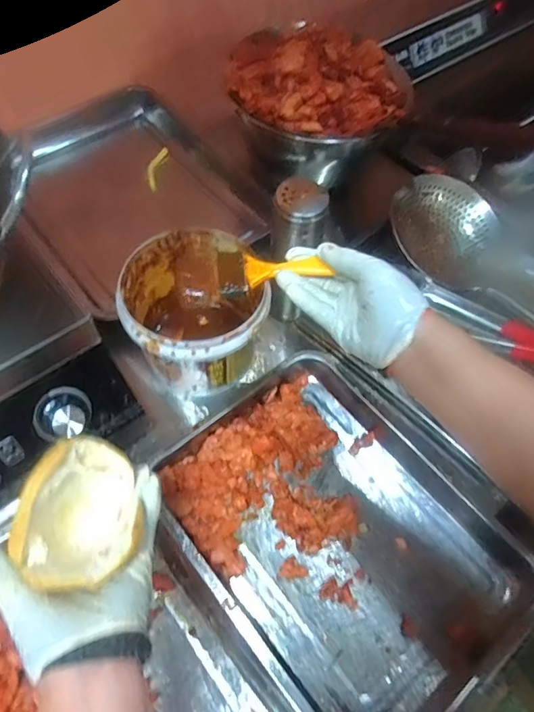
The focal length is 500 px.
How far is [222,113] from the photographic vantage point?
0.985 m

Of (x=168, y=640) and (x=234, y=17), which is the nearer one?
(x=168, y=640)

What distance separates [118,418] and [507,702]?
1.179m

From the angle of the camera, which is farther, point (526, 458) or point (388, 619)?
point (388, 619)

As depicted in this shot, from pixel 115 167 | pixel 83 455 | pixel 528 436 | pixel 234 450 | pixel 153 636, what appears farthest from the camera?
pixel 115 167

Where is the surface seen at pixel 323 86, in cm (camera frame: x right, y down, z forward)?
(8.2, -39.4, 73.4)

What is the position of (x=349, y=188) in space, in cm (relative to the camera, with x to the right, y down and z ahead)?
(14.8, -30.1, 90.6)

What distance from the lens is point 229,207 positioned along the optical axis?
0.844 m

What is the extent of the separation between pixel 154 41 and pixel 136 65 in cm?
5.4

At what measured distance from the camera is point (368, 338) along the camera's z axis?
43.7 cm

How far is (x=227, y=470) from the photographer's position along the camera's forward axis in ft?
1.975

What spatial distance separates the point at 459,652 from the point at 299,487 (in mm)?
236

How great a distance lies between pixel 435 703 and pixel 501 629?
105 millimetres

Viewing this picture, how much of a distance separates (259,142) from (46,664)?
2.463 ft

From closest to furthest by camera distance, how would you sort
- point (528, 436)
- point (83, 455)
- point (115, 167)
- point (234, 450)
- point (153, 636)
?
point (528, 436), point (83, 455), point (153, 636), point (234, 450), point (115, 167)

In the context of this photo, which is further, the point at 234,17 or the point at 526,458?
the point at 234,17

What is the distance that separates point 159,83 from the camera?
96.6 cm

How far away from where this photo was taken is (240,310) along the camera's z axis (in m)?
0.722

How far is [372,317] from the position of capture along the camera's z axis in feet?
1.419

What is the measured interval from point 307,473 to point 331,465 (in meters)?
0.033

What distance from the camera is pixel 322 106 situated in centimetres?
74.0

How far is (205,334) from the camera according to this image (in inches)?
28.62

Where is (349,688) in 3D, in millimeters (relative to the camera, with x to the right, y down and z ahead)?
(83, 333, 504)
